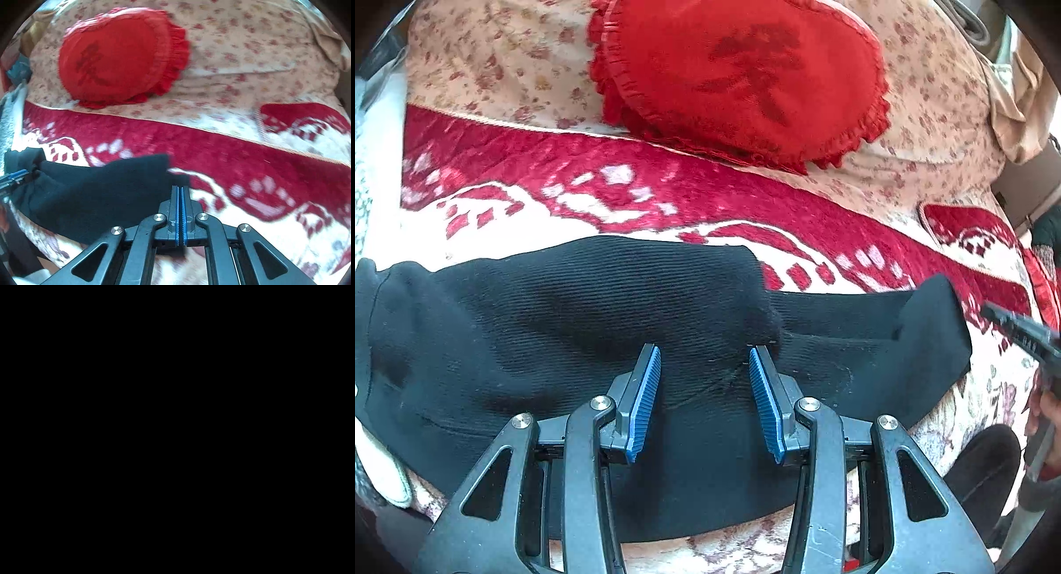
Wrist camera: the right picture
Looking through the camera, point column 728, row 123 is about 0.273 m away.
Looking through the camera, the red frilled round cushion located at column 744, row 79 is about 0.230 m away.
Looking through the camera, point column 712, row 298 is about 0.132 m away.
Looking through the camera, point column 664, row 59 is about 0.208 m away.
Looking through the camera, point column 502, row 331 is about 0.102 m away.
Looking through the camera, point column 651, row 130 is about 0.292 m away.
